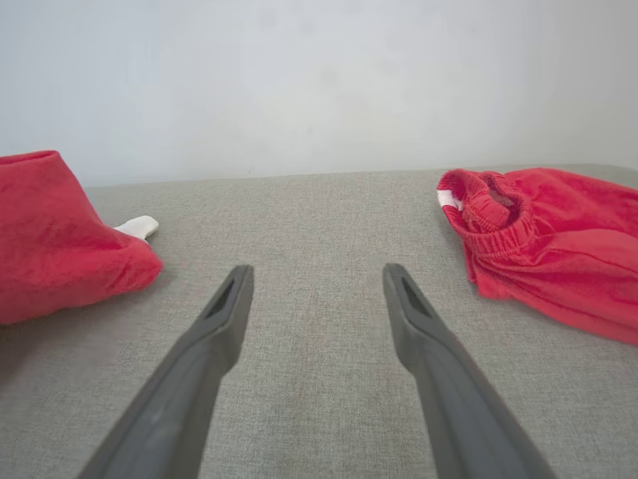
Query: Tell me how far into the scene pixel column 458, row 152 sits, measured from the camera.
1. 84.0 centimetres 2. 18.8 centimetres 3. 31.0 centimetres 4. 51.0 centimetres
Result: 4
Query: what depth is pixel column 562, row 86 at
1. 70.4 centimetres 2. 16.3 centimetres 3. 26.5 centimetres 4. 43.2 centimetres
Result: 4
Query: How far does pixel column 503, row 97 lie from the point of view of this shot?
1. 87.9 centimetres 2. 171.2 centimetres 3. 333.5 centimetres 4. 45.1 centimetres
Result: 4
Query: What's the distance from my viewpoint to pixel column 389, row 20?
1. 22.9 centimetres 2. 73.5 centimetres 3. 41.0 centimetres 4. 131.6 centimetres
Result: 3
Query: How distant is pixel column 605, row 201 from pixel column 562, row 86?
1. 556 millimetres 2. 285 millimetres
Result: 2
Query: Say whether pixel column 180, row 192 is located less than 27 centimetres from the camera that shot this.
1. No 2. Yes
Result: 1
